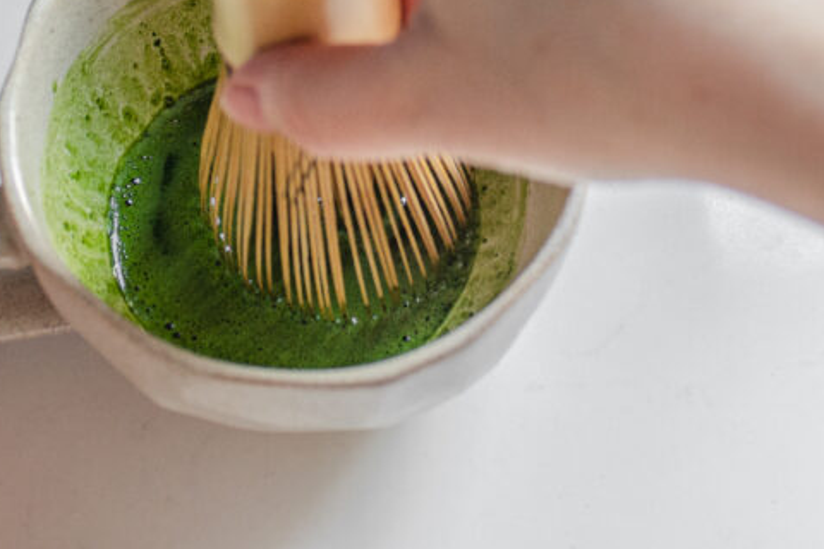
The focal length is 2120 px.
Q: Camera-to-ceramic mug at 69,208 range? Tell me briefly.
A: Maybe 17.4 inches.
